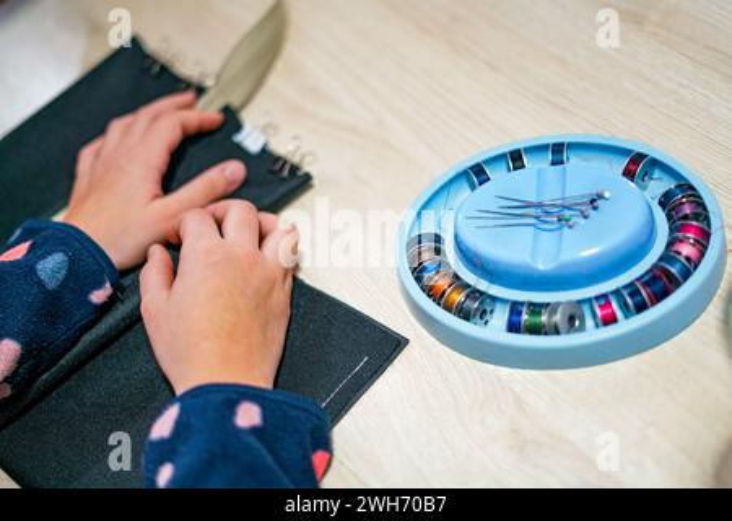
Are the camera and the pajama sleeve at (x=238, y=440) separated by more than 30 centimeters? yes
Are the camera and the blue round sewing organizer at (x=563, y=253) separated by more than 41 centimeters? yes
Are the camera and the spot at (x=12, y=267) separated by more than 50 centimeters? yes
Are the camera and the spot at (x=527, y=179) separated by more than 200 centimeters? no
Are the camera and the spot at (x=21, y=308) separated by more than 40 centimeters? yes
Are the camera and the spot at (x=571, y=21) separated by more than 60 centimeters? yes
